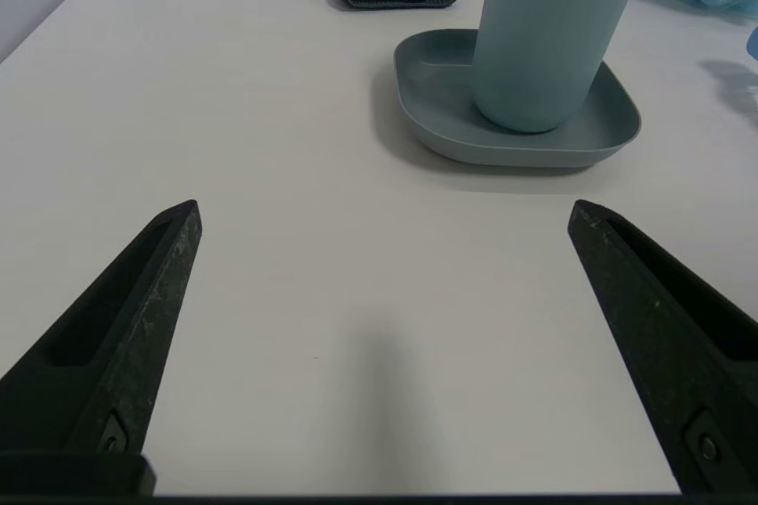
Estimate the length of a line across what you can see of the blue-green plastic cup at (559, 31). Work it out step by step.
True span ≈ 6.5 cm
Edge pixels: (482, 16), (609, 41)
Span in the image = √((609 - 482)² + (41 - 16)²) = 129 px
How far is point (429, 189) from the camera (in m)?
0.262
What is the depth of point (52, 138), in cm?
28.5
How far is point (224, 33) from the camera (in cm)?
38.2
